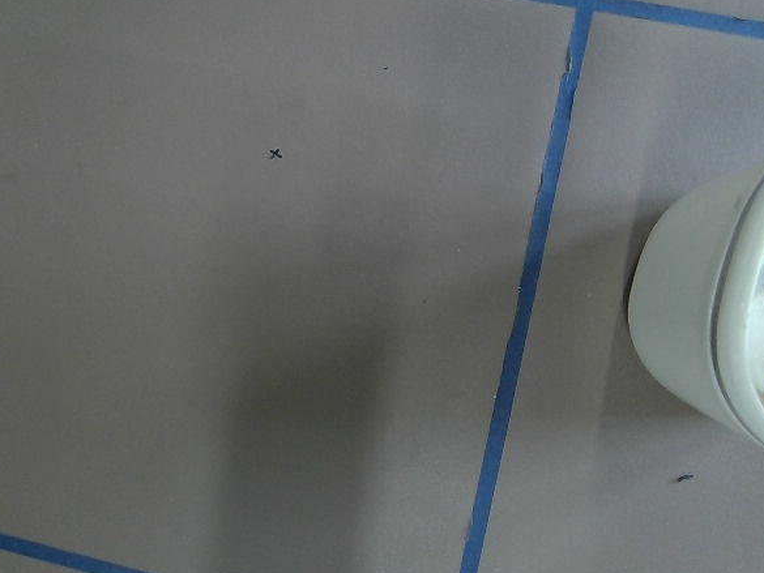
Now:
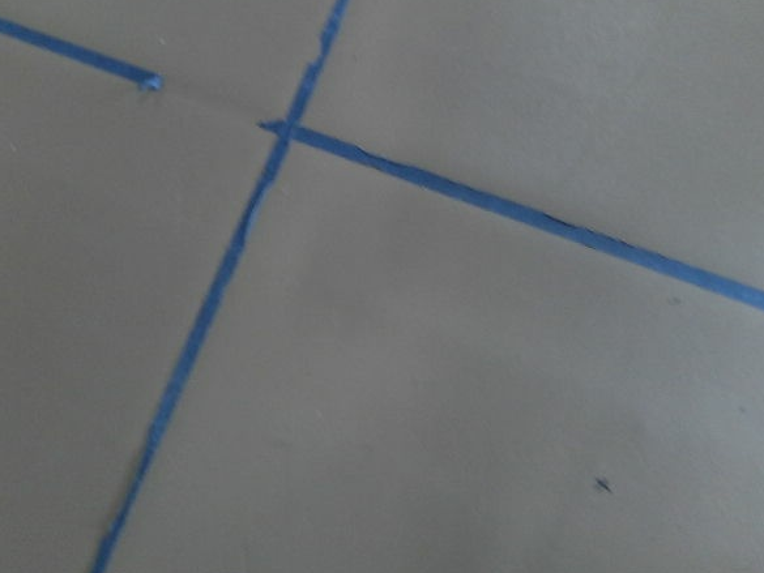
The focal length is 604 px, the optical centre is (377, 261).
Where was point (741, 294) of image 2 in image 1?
out of view
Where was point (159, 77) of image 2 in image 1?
out of view
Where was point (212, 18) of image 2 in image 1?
out of view
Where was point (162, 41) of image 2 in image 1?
out of view
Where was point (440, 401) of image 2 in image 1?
[103, 84]
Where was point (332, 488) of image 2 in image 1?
[26, 174]
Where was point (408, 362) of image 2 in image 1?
[71, 57]
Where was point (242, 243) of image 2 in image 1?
out of view
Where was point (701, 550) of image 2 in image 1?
[326, 158]
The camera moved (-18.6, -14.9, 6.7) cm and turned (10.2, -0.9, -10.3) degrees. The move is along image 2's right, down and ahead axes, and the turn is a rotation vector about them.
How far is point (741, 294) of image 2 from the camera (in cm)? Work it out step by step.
In image 1: out of view, so can't triangulate
Depth ≈ 33.6 cm
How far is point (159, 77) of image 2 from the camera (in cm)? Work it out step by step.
In image 1: out of view, so can't triangulate
Depth ≈ 39.1 cm
